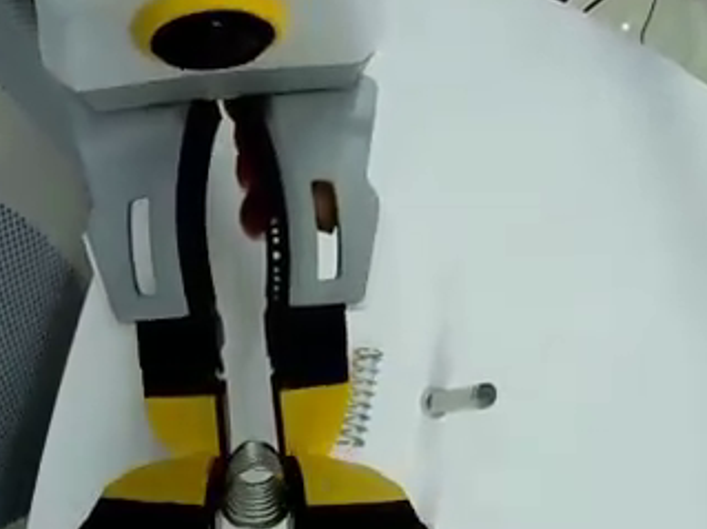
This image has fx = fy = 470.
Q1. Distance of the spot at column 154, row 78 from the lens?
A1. Approximately 8.8 centimeters.

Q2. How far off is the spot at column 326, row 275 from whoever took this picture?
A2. I'd estimate 12.6 centimeters.

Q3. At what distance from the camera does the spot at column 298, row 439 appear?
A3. It's roughly 12.8 centimeters from the lens.

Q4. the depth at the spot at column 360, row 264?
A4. Estimated at 12.8 centimeters.

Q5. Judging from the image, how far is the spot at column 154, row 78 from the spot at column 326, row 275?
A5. I'd say 6.7 centimeters.

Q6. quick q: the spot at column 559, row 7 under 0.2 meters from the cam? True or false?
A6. False.

